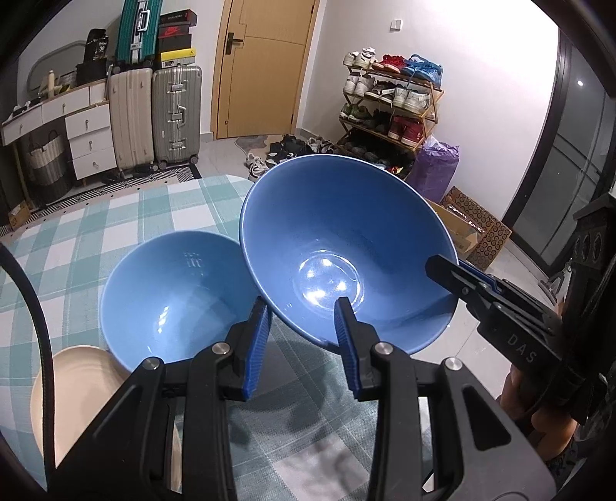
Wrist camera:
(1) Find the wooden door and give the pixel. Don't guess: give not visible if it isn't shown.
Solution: <261, 69>
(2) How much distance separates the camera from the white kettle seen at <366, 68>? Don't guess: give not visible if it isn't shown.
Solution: not visible
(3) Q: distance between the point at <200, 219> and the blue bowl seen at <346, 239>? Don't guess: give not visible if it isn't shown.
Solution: 38 cm.
